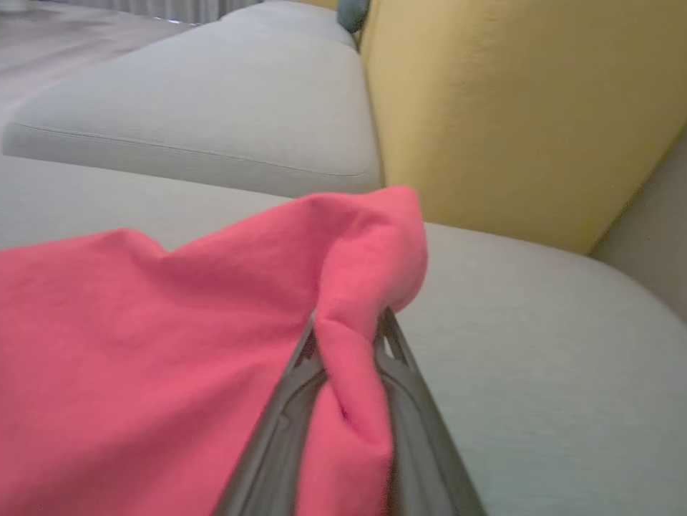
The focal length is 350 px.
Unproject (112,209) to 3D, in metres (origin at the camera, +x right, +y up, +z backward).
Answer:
(-0.180, 0.038, -0.279)

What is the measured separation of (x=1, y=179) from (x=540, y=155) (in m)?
0.536

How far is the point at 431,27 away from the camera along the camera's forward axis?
0.483 m

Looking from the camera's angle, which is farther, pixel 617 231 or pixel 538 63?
pixel 617 231

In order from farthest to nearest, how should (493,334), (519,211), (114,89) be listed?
(114,89)
(519,211)
(493,334)

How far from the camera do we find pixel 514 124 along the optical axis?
1.327ft

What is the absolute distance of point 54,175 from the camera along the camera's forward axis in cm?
31.5

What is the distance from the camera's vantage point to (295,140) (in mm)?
533

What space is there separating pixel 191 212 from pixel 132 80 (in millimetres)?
429

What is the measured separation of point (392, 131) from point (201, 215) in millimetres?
406

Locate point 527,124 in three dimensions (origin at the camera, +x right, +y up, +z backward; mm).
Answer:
(207, 149, -403)

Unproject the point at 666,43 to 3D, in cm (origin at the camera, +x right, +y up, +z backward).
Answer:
(32.8, 21.8, -35.4)

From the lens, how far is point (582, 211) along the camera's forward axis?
1.541 ft

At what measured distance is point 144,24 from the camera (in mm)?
2813

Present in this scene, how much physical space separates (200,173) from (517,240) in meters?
0.416

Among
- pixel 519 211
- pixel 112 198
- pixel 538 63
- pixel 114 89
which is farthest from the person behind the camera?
pixel 114 89

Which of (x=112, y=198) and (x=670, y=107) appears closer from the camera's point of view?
(x=112, y=198)

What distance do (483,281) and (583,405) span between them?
0.117 metres

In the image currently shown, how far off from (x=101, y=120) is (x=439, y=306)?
0.514 meters

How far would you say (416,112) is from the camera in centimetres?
48.6

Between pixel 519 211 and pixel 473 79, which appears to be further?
pixel 519 211

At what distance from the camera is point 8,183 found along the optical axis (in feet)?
0.945

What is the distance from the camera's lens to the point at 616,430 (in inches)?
7.82
